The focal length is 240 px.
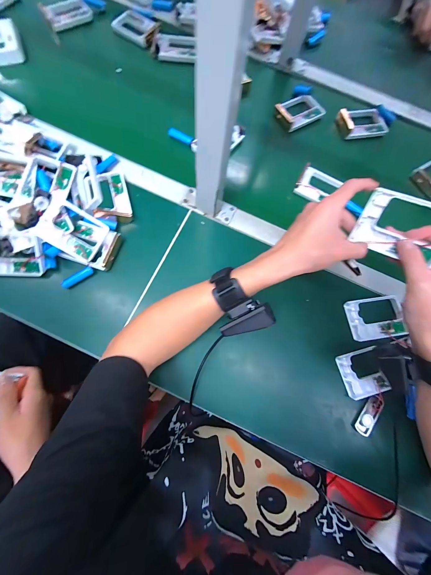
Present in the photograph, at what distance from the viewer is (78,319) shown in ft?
1.308

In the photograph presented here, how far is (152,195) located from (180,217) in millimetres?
66

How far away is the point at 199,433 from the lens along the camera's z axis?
32.4 cm

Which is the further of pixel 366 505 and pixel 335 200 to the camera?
pixel 366 505

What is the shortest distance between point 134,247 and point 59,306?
155 millimetres

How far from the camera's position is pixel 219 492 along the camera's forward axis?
267mm

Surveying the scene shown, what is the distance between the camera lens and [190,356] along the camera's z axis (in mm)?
339

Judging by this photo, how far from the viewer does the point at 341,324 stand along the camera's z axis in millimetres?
410

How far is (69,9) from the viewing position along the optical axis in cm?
56.2

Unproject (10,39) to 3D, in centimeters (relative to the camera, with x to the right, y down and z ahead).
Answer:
(-44.0, -53.1, 50.7)

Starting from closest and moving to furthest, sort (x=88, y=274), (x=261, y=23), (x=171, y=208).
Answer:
(x=88, y=274)
(x=171, y=208)
(x=261, y=23)

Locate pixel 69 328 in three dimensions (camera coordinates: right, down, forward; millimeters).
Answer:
(-242, 67, 392)

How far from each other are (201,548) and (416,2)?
1211 mm

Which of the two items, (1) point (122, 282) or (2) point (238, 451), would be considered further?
(1) point (122, 282)

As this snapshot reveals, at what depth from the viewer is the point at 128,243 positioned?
1.372ft

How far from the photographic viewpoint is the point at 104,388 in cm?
25.0

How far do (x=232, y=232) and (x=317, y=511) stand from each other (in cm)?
41.2

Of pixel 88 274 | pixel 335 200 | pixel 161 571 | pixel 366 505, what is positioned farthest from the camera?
pixel 366 505

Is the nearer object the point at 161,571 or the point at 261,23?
the point at 161,571

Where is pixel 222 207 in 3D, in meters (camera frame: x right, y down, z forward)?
(0.014, -0.152, 0.449)

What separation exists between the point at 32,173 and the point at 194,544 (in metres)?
0.546

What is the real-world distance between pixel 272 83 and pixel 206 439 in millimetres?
784

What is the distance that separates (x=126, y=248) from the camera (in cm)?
41.7
